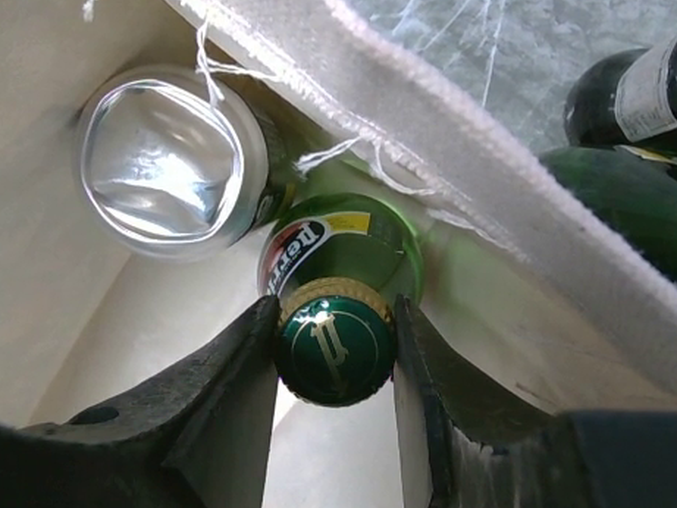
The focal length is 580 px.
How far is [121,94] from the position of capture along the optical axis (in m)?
0.16

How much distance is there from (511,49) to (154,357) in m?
0.25

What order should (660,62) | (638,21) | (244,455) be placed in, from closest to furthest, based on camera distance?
(244,455)
(660,62)
(638,21)

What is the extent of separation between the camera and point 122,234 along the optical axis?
164mm

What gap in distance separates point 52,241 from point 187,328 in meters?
0.10

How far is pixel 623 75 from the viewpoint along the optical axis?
0.25 m

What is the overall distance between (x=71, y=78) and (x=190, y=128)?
0.106ft

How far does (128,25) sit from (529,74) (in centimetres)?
21.8

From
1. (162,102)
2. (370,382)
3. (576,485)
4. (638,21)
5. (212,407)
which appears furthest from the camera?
(638,21)

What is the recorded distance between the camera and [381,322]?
13.1 centimetres

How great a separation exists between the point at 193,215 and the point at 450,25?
0.20 meters

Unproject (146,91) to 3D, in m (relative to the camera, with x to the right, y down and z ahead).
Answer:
(-0.052, -0.044, 0.156)

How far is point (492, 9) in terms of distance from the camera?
297 millimetres

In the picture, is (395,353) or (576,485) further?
(395,353)

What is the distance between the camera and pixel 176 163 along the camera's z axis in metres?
0.16

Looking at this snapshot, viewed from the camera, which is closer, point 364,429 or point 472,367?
point 472,367

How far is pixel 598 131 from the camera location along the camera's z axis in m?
0.27

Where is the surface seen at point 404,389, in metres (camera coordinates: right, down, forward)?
(0.013, 0.027, 0.116)

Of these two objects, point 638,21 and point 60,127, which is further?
point 638,21

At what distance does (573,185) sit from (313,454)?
0.19 meters

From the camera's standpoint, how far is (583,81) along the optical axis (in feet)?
0.94

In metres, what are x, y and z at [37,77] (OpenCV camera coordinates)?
(-0.072, -0.042, 0.138)

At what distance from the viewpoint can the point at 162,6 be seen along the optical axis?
0.537 feet
